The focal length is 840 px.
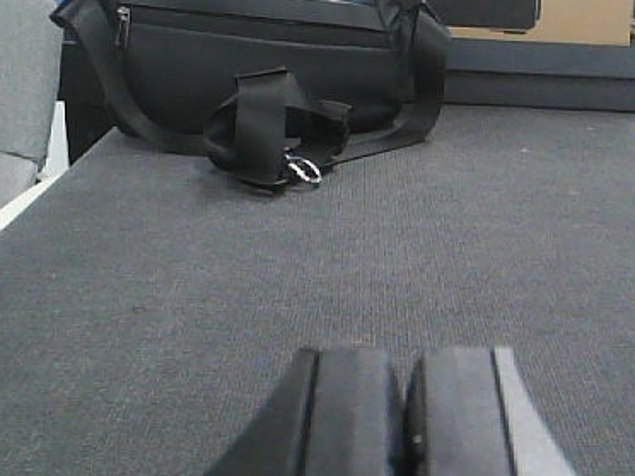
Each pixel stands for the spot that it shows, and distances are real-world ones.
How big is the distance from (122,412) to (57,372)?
0.050 metres

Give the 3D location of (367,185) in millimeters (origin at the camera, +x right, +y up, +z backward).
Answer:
(40, 42, -674)

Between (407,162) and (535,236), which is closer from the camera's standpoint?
(535,236)

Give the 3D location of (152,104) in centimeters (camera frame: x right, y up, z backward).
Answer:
(-14.8, 12.1, -77.1)

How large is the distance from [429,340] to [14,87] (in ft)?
2.821

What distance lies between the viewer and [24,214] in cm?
62.1

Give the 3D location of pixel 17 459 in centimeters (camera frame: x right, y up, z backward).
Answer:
(-12.2, -9.0, -37.0)

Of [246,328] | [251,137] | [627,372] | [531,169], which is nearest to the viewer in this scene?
[627,372]

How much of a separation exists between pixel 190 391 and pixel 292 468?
335 millimetres

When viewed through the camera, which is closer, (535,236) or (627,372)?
(627,372)

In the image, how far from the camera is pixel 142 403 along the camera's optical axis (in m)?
0.403

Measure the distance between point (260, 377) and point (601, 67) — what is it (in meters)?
0.621

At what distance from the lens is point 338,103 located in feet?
2.349

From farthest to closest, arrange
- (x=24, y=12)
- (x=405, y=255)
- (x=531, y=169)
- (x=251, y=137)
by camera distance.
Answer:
(x=24, y=12) → (x=531, y=169) → (x=251, y=137) → (x=405, y=255)

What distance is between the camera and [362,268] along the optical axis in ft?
1.739

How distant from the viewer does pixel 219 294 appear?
501mm

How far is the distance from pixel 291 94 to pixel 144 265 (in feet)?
0.701

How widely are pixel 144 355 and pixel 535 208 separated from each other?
323 millimetres

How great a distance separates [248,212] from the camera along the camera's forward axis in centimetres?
62.0

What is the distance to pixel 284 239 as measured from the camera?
573mm

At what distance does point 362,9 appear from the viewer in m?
0.775

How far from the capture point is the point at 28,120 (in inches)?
44.94

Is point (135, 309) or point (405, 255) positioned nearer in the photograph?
point (135, 309)
